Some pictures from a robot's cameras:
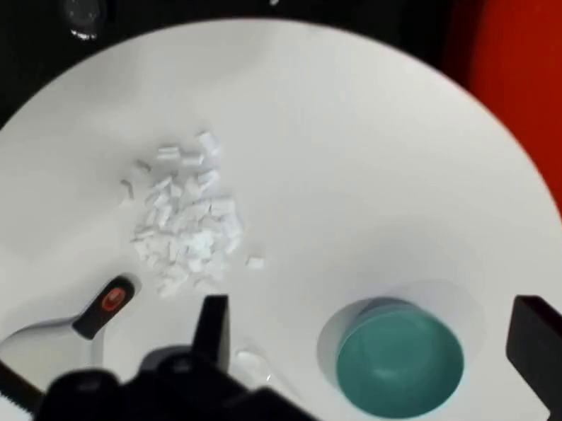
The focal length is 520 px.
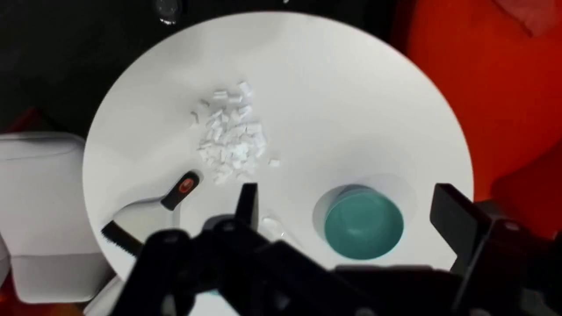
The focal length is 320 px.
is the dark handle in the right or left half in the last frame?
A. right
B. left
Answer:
B. left
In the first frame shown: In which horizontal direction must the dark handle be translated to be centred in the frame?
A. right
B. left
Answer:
A. right
